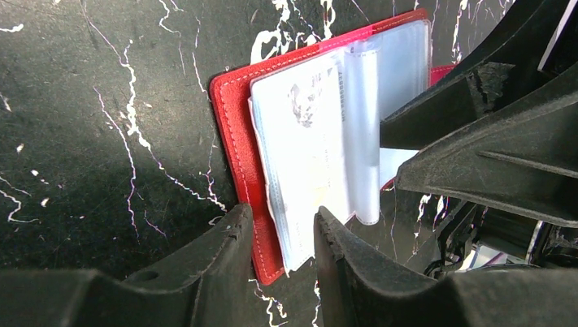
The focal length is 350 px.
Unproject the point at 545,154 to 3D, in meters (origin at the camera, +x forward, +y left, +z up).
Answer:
(0.151, -0.111, 0.004)

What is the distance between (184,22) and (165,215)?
0.221ft

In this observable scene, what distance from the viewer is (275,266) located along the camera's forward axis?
0.174 m

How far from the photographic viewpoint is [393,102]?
0.662 feet

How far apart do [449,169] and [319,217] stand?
0.069 metres

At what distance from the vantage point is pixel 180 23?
115 mm

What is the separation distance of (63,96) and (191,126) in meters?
0.041

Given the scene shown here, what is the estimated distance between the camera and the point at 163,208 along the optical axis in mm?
126

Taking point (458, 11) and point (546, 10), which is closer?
point (546, 10)

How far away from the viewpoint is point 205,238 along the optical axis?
0.103 meters

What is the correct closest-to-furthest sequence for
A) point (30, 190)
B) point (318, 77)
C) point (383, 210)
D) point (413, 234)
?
point (30, 190)
point (318, 77)
point (383, 210)
point (413, 234)

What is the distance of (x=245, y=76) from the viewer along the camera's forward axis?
0.444 feet

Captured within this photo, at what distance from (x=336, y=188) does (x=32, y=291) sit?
15.9 cm

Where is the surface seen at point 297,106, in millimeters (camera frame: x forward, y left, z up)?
(148, -3, 24)

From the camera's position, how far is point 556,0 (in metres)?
0.163

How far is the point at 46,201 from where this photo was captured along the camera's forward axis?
3.91 inches

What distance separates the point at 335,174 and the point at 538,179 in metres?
0.092

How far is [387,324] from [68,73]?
0.328ft

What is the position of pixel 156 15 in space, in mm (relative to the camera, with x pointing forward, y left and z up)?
(109, 41, 46)

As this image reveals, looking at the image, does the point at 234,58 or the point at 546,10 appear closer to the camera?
the point at 234,58

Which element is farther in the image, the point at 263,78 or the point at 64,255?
the point at 263,78

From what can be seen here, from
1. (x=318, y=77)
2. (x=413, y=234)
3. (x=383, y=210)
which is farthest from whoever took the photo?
(x=413, y=234)

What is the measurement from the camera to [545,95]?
5.38 inches
